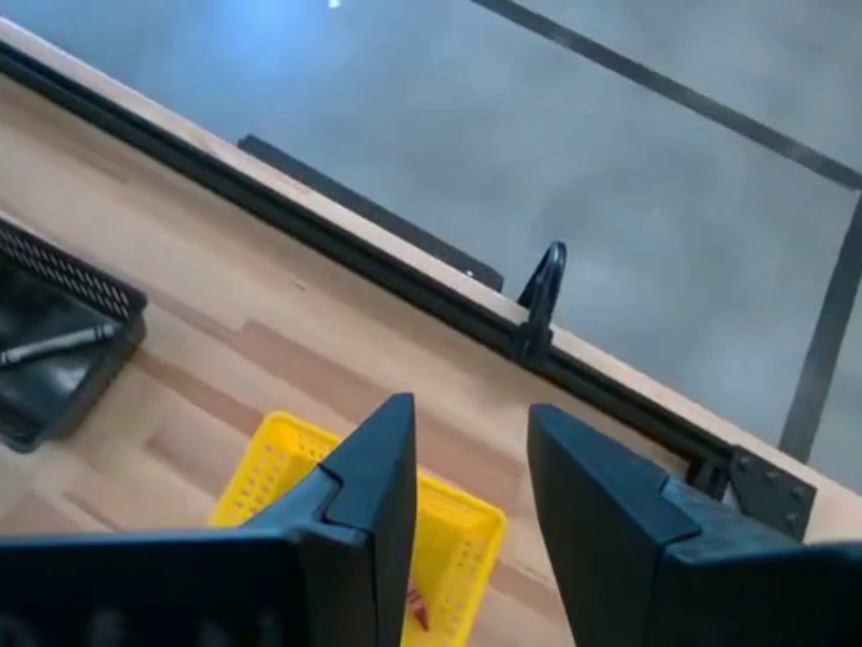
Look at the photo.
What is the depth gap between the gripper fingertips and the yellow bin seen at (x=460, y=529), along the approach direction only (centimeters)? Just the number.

21.2

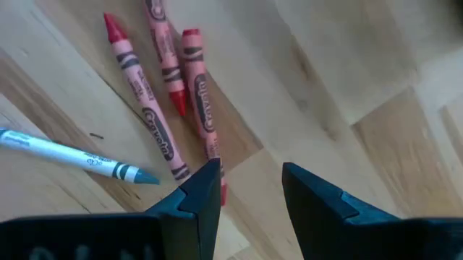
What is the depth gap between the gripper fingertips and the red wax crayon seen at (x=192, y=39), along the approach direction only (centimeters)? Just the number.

1.9

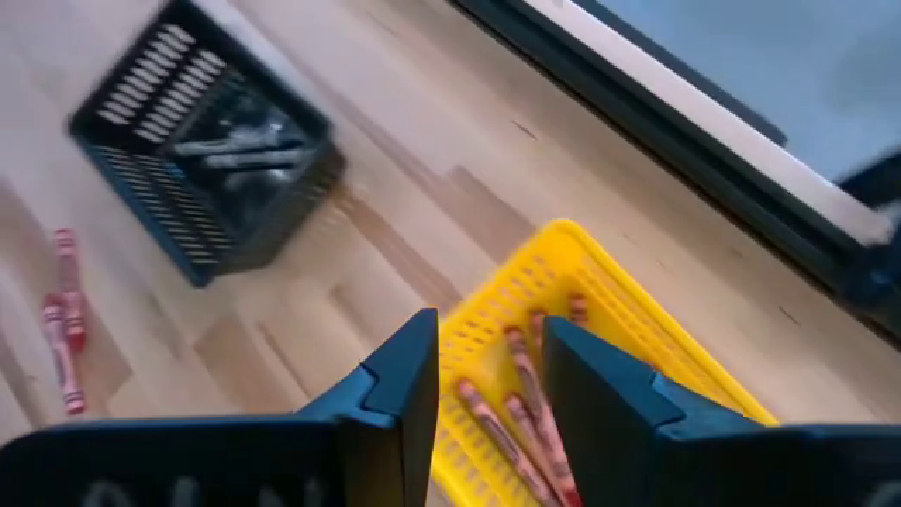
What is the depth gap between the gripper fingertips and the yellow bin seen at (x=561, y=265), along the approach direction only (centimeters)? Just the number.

10.9

